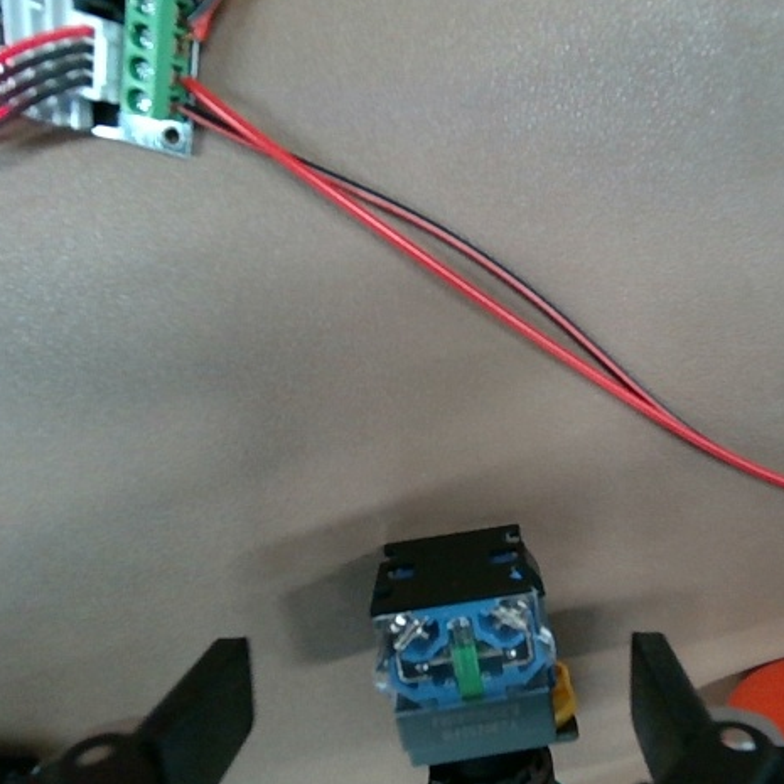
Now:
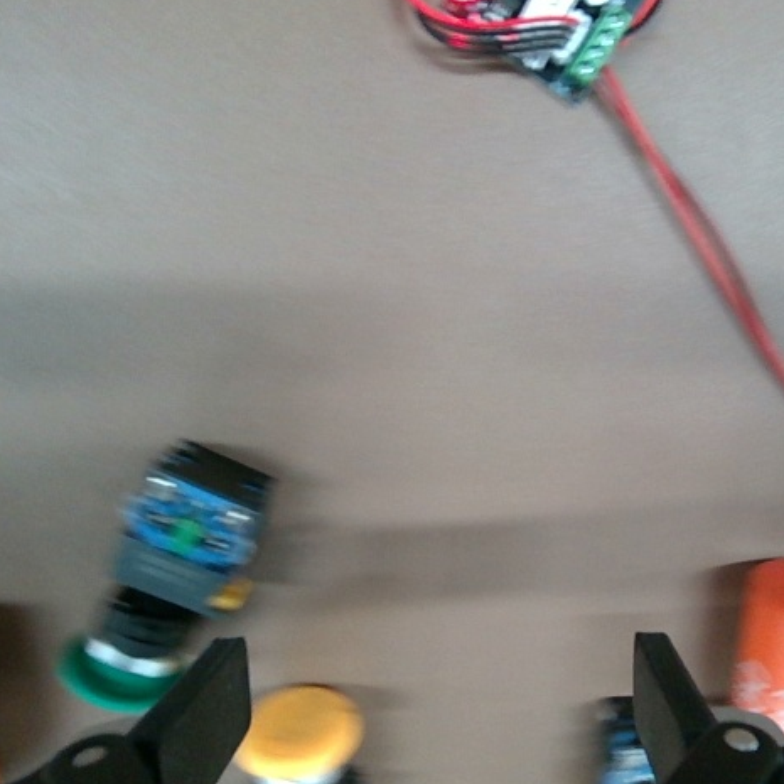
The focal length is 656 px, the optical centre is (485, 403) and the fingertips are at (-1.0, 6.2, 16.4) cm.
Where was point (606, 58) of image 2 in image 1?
[166, 76]
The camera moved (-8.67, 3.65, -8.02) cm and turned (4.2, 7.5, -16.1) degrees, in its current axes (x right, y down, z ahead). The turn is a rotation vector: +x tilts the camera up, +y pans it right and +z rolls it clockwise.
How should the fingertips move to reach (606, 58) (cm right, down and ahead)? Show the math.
Match in image 1: (166, 76)
Lens distortion: small
Without the rotation = (166, 76) rotated by (-4.2, -7.5, 16.1) degrees = (171, 26)
Disparity in x = 171 - 606 = -435 px
Pixels from centre = 171 - 485 = -314 px
Depth = (focal length * move right - pixels from centre * move ahead) / disparity = (656 * (-8.67) - (-314) * (-8.02)) / (-435) = (-5687.52 - 2518.28) / (-435) = -8205.8 / (-435) = 18.9 cm
Right of the camera ≈ 3.5 cm
Down from the camera ≈ -10.1 cm
From the fingertips = (right, down, depth) - fingertips = (3.5, -10.1, 18.9) - (-1.0, 6.2, 16.4) = (4.5, -16.3, 2.5) cm
Between the fingers? no
